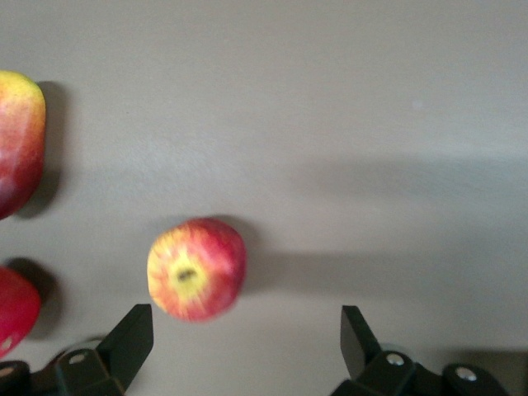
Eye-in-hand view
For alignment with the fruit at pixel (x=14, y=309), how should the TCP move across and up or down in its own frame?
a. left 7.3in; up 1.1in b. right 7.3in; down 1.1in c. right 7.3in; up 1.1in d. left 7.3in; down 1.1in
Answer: d
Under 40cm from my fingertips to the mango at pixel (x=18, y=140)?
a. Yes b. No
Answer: a
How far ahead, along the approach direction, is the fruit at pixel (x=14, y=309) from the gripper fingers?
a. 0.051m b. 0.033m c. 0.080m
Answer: c
